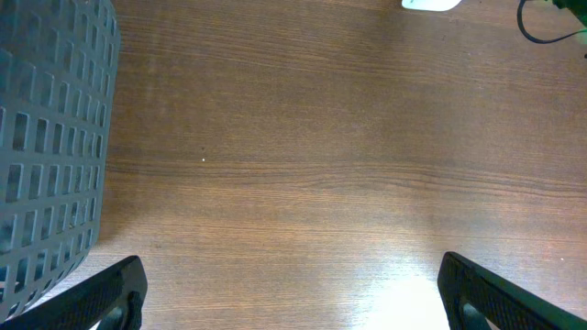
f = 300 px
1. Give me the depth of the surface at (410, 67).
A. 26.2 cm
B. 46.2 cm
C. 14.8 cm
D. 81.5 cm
B.
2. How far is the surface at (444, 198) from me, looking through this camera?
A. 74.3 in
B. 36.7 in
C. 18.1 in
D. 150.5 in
C.
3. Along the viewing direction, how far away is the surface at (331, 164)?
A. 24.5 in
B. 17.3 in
B.
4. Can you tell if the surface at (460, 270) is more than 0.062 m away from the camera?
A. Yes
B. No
A.
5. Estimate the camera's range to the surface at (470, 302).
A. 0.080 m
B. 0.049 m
A.
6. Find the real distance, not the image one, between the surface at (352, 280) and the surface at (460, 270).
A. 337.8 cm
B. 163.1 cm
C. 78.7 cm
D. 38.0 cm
D.
